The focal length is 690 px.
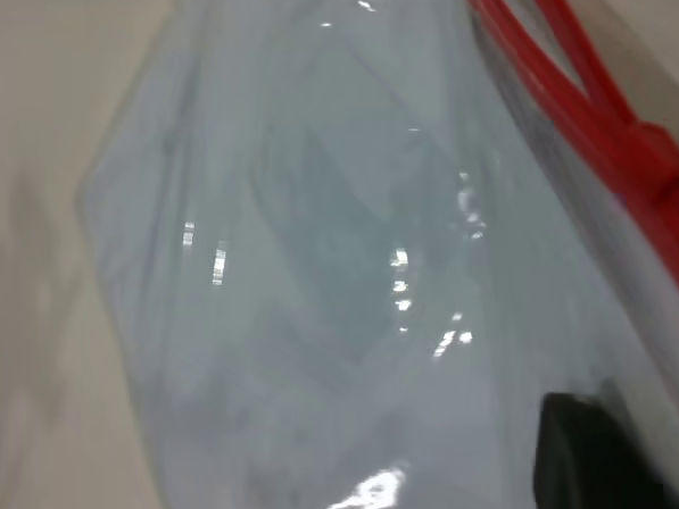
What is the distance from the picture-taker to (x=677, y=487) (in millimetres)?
107

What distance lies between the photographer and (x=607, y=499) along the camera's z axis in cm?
8.7

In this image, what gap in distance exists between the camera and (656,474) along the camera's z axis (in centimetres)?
11.3

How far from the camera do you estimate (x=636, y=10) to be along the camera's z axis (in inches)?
6.04

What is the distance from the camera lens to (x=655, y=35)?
0.150 meters

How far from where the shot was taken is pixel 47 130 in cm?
38.5

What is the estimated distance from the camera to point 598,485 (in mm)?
91
